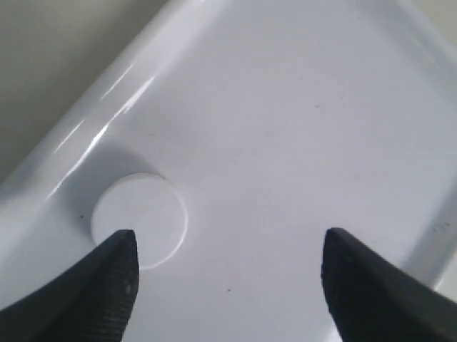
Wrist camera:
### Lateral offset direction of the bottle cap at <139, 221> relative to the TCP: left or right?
Left, no doubt.

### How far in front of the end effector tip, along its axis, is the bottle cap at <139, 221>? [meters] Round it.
Looks like 0.03 meters.

